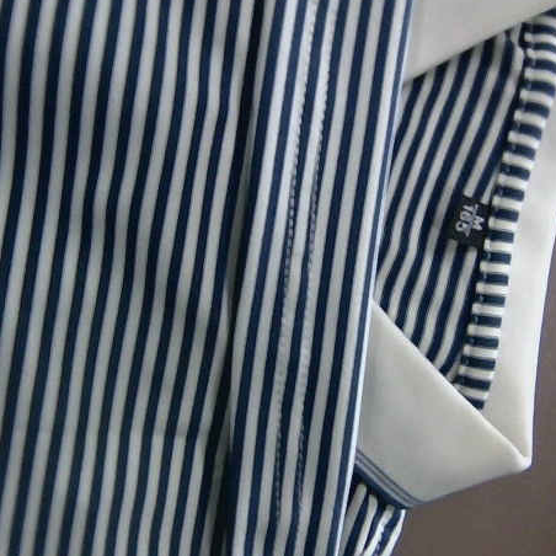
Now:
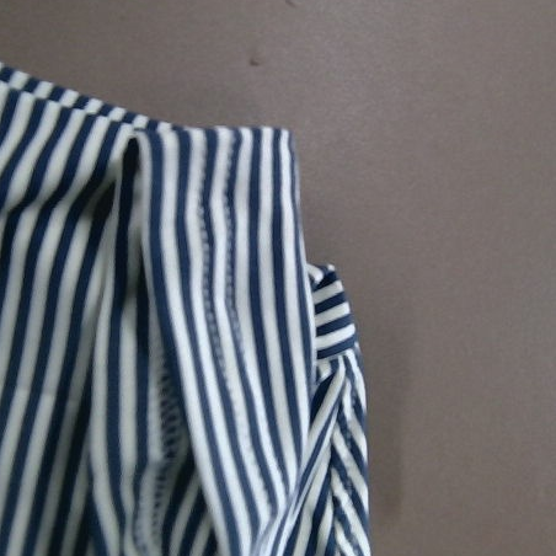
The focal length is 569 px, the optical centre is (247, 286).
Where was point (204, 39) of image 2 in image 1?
out of view
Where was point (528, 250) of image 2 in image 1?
out of view
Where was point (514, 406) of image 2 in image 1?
out of view
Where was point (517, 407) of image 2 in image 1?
out of view
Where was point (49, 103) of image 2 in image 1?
out of view
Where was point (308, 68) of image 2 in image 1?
out of view
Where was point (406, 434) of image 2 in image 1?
out of view
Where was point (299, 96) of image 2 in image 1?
out of view
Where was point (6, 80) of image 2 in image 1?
out of view
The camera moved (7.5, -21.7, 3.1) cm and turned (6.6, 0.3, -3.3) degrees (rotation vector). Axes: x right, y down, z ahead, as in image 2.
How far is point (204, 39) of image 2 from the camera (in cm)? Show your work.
Same point in image 1: out of view, so can't triangulate
Depth by eye ~ 15.6 cm
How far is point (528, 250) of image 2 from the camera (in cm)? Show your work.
Same point in image 1: out of view, so can't triangulate
Depth by eye ~ 18.5 cm
